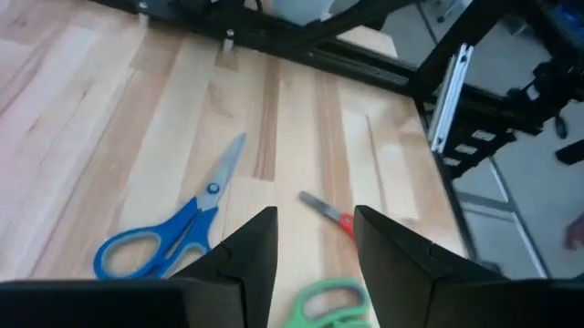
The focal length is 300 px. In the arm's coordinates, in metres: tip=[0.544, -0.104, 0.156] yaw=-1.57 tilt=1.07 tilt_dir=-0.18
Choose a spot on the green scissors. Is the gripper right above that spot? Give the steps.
Green scissors: pixel (329, 305)
Spot straight below the gripper: (242, 317)
Offset right in the picture ≈ 0.075 m
Offset up in the picture ≈ 0.015 m
Picture right, in the arm's axes = (cos(yaw), sin(yaw)) = (cos(-1.57), sin(-1.57)) = (0.001, -1.000)
Picture up, in the arm's axes = (-sin(yaw), cos(yaw)) = (1.000, 0.001)
Move = offset right × picture right + offset up × picture up = 0.075 × (0.001, -1.000) + 0.015 × (1.000, 0.001) = (0.015, -0.075) m
New position = tip + move = (0.544, -0.104) + (0.015, -0.075) = (0.559, -0.179) m
Length of the move = √(0.015² + (-0.075)²) = 0.076 m
Lined up (within 0.02 m)? 0.076 ≥ 0.02, so no
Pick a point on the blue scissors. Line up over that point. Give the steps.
Blue scissors: pixel (168, 240)
Spot straight below the gripper: (242, 317)
Offset right in the picture ≈ -0.066 m
Offset up in the picture ≈ 0.047 m
Picture right, in the arm's axes = (cos(yaw), sin(yaw)) = (cos(-1.57), sin(-1.57)) = (0.001, -1.000)
Picture up, in the arm's axes = (-sin(yaw), cos(yaw)) = (1.000, 0.001)
Move = offset right × picture right + offset up × picture up = -0.066 × (0.001, -1.000) + 0.047 × (1.000, 0.001) = (0.047, 0.066) m
New position = tip + move = (0.544, -0.104) + (0.047, 0.066) = (0.591, -0.038) m
Length of the move = √(0.047² + 0.066²) = 0.081 m
Lined up before the move (within 0.02 m)? 0.081 ≥ 0.02, so no
